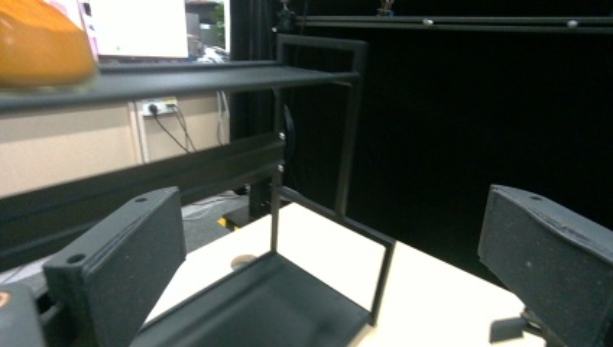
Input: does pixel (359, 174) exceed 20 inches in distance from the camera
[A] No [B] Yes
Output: [B] Yes
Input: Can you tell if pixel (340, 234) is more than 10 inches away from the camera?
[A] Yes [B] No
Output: [A] Yes
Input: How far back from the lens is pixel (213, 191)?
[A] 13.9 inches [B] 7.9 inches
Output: [A] 13.9 inches
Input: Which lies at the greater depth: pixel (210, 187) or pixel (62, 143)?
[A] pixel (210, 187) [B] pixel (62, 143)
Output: [B] pixel (62, 143)
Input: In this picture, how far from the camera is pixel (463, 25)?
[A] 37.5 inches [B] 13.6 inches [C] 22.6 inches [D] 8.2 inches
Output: [A] 37.5 inches
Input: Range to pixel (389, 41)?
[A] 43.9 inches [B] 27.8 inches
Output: [A] 43.9 inches
